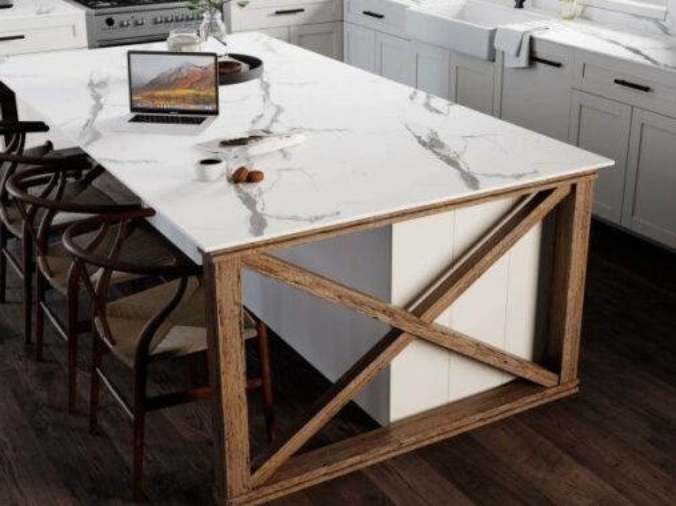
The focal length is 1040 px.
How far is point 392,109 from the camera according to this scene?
3.81 m

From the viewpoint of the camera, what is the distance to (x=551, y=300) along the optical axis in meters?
3.42

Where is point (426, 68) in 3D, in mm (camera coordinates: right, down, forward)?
(497, -1043, 5851)

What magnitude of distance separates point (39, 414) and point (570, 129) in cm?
277

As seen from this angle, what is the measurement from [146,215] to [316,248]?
1.99ft

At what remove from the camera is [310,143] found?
3.43 m

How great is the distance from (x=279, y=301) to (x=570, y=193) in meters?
1.12

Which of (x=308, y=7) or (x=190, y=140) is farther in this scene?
(x=308, y=7)

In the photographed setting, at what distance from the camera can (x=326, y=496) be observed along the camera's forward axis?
2974 mm

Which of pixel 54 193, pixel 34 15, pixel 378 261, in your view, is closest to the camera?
pixel 378 261

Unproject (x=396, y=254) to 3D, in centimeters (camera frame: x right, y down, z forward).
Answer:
(17, 1, 304)

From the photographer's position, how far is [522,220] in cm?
319

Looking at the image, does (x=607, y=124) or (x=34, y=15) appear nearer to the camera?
(x=607, y=124)

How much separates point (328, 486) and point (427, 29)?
330cm

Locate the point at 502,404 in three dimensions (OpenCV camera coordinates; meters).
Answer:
(0.53, 0.49, 3.35)

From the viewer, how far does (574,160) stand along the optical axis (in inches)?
127

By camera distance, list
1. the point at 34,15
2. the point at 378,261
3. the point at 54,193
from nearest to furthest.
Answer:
the point at 378,261 < the point at 54,193 < the point at 34,15

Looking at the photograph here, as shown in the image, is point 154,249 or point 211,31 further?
point 211,31

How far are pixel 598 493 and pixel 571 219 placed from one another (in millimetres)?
849

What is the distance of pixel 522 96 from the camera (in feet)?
16.9

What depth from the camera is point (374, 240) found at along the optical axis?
10.2ft

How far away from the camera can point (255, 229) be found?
2679 millimetres

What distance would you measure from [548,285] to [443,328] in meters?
0.48
